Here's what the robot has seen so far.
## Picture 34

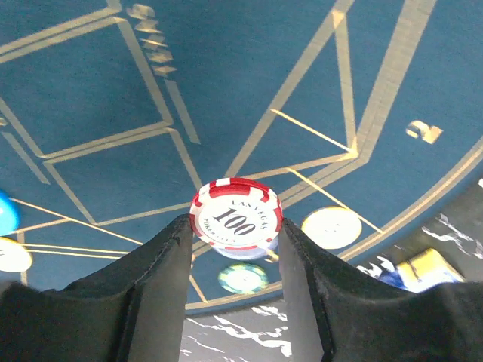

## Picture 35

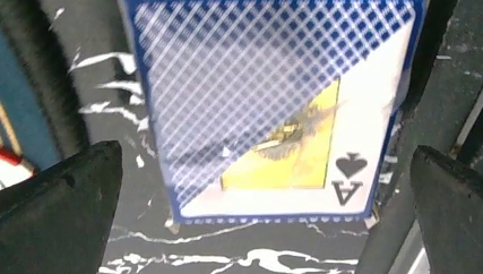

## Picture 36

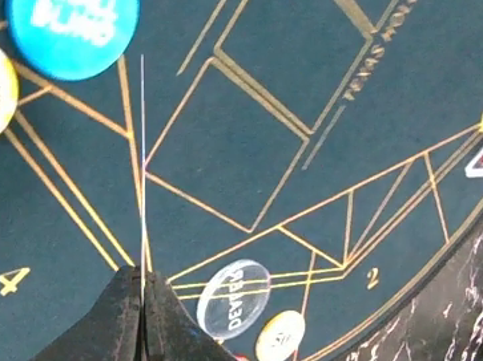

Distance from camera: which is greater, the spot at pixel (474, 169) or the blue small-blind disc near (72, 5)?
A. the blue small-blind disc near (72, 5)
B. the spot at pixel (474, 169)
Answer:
B. the spot at pixel (474, 169)
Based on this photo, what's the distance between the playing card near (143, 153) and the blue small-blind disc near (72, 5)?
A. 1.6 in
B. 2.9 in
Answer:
B. 2.9 in
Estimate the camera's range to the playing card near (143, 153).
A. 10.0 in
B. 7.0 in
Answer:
A. 10.0 in
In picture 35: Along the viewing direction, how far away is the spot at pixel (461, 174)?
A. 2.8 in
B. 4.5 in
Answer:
B. 4.5 in
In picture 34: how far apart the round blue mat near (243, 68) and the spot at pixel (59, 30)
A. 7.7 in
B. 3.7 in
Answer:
B. 3.7 in
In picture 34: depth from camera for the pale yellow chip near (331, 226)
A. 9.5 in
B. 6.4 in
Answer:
A. 9.5 in
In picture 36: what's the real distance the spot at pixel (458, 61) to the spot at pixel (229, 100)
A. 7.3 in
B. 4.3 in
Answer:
A. 7.3 in
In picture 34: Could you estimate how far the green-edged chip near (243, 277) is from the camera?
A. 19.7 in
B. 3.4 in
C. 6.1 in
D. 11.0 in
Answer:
D. 11.0 in
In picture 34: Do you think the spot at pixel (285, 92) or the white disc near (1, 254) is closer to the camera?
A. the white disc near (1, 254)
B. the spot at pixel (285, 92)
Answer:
B. the spot at pixel (285, 92)
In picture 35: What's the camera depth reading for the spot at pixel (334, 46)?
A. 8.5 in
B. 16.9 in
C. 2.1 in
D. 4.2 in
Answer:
D. 4.2 in
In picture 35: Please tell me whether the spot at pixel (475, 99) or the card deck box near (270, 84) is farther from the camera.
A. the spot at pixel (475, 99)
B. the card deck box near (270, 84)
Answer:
A. the spot at pixel (475, 99)
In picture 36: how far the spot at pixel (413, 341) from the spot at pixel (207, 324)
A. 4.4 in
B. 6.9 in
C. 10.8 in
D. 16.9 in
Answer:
C. 10.8 in
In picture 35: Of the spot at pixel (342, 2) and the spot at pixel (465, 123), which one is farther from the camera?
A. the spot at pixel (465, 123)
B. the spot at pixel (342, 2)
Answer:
A. the spot at pixel (465, 123)
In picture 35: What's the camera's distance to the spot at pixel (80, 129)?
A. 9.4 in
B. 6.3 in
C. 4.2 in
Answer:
B. 6.3 in
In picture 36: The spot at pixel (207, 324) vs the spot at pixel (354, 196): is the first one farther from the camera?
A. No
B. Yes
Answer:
A. No
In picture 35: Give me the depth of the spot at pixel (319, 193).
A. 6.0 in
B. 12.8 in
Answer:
A. 6.0 in
